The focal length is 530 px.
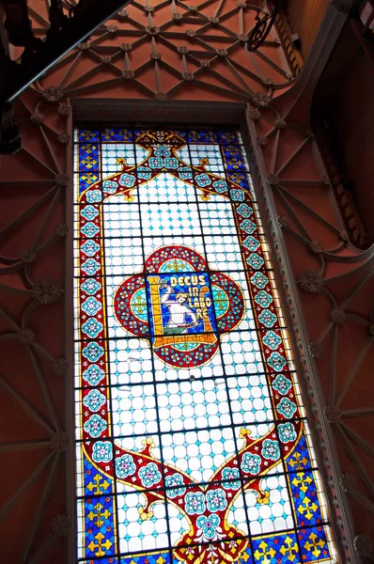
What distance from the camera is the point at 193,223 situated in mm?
10484

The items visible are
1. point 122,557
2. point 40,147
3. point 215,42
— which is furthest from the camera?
point 215,42

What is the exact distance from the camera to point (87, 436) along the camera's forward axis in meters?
8.12

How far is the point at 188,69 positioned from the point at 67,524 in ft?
31.5

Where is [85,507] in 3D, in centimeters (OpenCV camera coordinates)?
(-146, 326, 764)

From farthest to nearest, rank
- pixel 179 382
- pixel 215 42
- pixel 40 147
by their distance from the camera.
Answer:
pixel 215 42 > pixel 40 147 > pixel 179 382

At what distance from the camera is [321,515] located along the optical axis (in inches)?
315

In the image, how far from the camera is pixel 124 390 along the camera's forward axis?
28.0 ft

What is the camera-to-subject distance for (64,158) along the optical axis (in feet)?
34.1

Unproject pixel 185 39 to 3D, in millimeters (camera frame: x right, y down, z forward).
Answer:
(-33, -5757, 12500)

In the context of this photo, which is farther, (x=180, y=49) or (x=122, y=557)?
(x=180, y=49)

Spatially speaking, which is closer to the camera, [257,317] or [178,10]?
[257,317]

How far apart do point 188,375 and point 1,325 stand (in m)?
3.13

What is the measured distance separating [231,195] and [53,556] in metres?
7.26

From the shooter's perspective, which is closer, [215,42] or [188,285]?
[188,285]

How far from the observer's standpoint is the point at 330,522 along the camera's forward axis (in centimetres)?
792

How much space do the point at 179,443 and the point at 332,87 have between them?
8.29 meters

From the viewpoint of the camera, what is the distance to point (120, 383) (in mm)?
8586

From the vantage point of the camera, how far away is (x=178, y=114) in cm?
1159

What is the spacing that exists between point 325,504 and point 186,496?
2143 mm

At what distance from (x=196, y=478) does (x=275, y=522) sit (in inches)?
52.0

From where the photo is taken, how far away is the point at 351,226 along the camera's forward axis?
1049 centimetres

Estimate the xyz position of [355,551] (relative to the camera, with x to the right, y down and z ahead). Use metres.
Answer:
(2.39, 3.81, 7.47)
